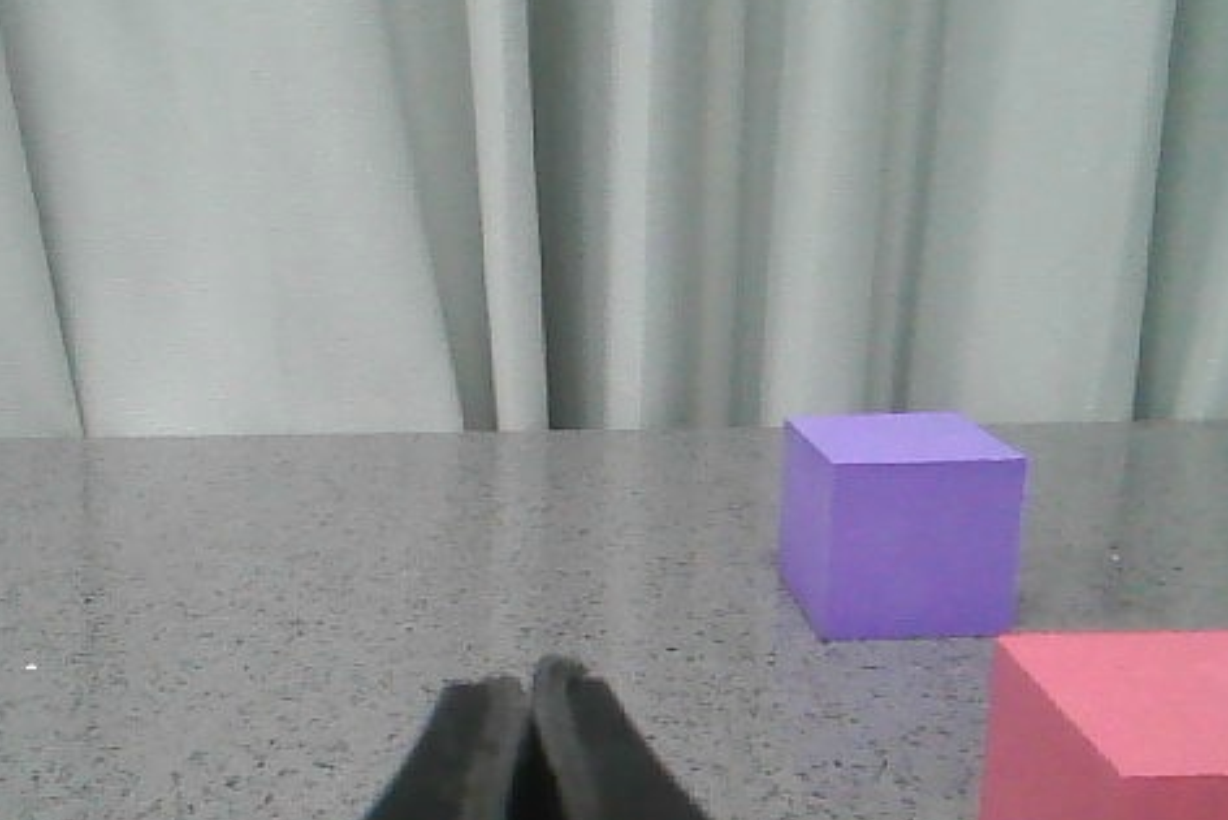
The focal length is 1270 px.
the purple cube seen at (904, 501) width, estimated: 8 centimetres
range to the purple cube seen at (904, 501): 40 centimetres
